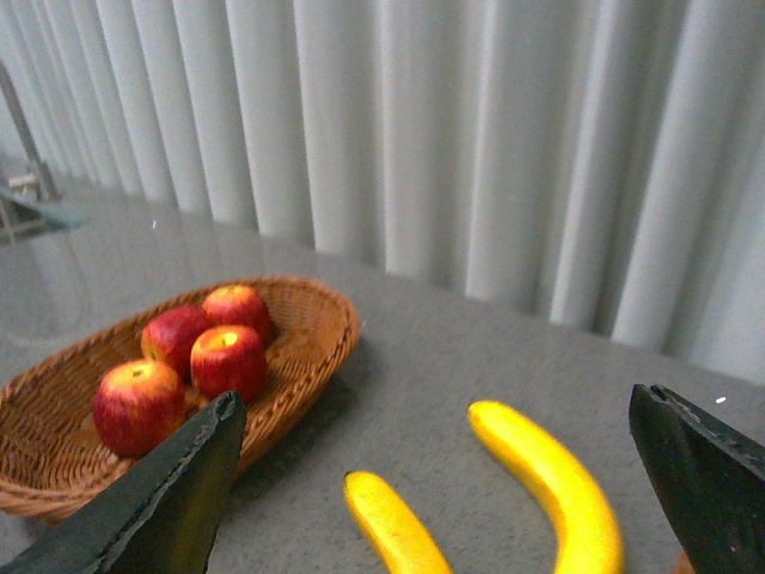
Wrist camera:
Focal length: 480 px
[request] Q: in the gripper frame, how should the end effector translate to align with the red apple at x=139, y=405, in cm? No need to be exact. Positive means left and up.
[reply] (20, -20)
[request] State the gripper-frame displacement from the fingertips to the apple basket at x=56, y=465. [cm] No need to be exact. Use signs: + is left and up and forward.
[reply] (28, -25, 19)
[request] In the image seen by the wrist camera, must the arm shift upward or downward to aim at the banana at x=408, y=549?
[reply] down
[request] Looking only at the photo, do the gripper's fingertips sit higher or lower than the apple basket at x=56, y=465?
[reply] Higher.
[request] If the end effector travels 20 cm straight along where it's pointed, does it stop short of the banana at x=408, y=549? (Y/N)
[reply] N.
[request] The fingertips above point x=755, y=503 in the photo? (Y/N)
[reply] Y.
